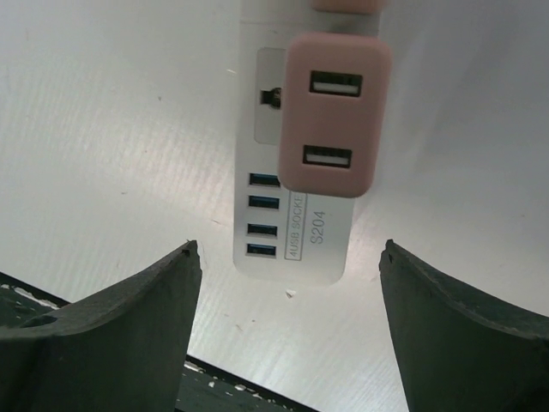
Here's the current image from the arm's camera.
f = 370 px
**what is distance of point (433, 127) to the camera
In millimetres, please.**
Approximately 159 mm.

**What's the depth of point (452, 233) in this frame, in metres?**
Depth: 0.176 m.

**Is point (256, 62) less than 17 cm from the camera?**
yes

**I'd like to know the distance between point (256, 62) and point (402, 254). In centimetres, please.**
Estimated: 8.5 cm.

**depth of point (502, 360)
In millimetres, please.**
Approximately 62 mm.

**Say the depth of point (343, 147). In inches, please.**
I'd say 3.6 in.

